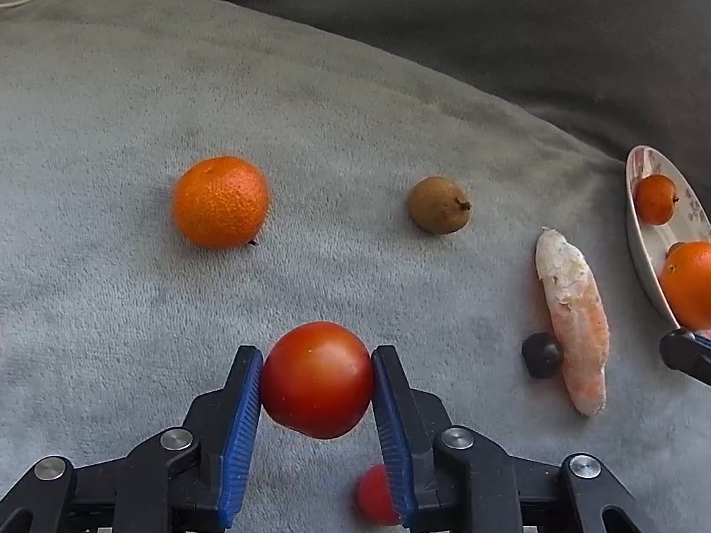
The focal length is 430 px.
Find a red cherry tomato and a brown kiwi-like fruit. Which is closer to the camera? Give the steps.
Red cherry tomato: at (373, 493), depth ≈ 13.6 cm
Brown kiwi-like fruit: at (438, 208), depth ≈ 19.0 cm
Comparison: 13.6 < 19.0
Closer to the camera: red cherry tomato
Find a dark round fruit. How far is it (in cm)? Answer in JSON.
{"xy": [543, 355], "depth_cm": 18.3}
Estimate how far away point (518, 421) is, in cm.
17.9
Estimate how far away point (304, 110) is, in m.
0.213
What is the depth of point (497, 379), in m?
0.185
